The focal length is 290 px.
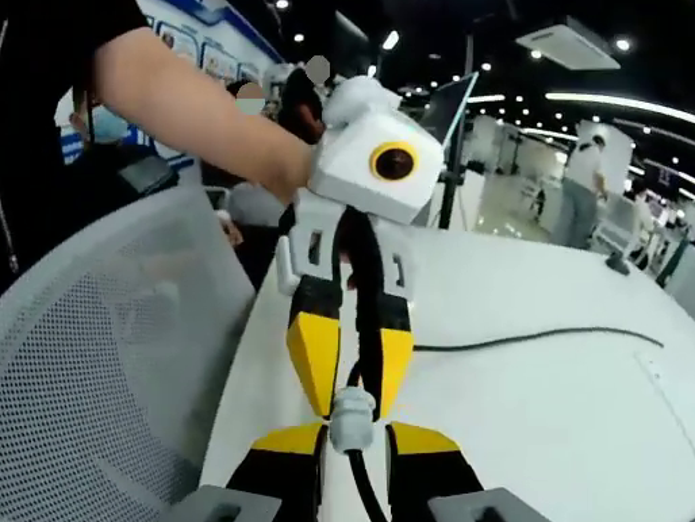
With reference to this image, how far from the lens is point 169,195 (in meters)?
0.278

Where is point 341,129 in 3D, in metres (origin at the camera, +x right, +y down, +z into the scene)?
(-0.003, -0.080, 0.161)

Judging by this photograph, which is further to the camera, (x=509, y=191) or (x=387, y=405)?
(x=509, y=191)

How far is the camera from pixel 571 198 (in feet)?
8.963

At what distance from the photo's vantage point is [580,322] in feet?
1.136

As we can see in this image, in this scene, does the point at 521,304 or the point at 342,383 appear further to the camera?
the point at 521,304

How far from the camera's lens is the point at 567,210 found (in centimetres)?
282.0

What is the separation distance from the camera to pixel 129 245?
21.2cm

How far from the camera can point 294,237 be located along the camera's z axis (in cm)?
16.0

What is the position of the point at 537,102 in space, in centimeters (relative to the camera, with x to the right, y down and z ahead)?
(367.0, -318.9, 403.6)

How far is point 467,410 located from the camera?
219mm

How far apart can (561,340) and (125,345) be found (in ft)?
1.648

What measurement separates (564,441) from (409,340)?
212mm

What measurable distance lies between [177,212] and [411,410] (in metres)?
0.317

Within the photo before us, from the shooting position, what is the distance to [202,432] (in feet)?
0.665

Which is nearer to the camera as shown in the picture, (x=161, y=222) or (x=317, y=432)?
(x=317, y=432)

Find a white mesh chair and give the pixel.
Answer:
(76, 396)

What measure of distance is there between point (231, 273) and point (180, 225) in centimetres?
9.7
